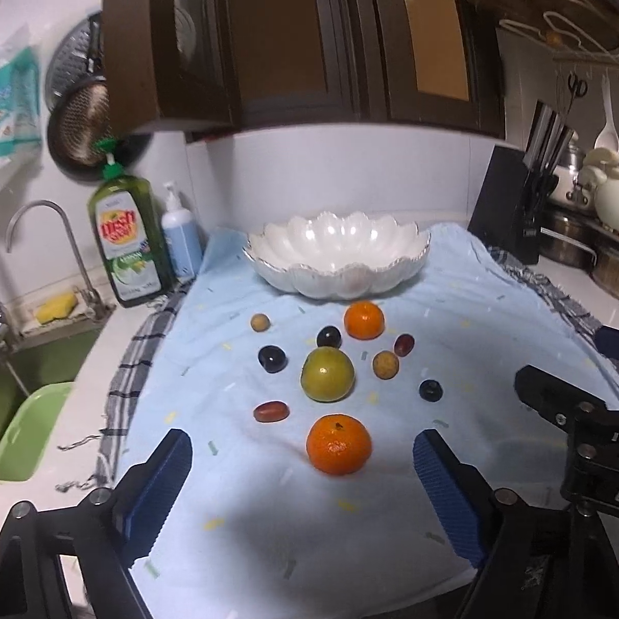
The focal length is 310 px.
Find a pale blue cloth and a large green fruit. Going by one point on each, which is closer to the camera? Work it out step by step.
Pale blue cloth: pixel (270, 549), depth ~ 17.3 cm
Large green fruit: pixel (327, 377), depth ~ 26.0 cm
Compare the depths: 17.3 < 26.0
Closer: pale blue cloth
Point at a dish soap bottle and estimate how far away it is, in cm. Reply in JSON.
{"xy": [122, 213], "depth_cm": 40.1}
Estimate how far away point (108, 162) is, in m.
0.376
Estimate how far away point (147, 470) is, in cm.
7.9
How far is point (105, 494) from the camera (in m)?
0.066
